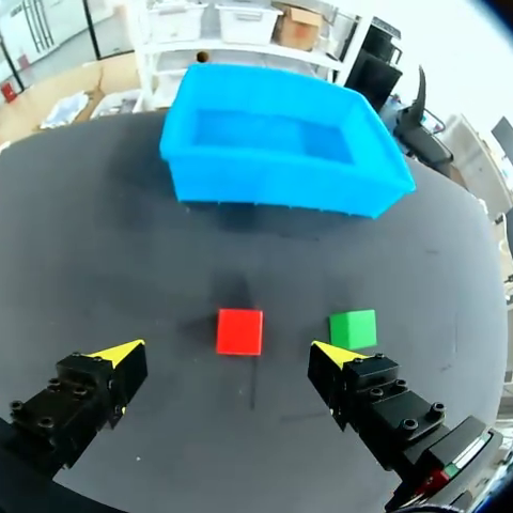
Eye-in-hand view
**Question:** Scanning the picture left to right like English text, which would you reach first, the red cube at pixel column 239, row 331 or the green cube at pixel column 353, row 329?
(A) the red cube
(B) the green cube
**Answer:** A

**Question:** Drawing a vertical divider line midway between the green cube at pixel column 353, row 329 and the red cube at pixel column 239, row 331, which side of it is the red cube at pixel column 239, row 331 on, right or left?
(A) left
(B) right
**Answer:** A

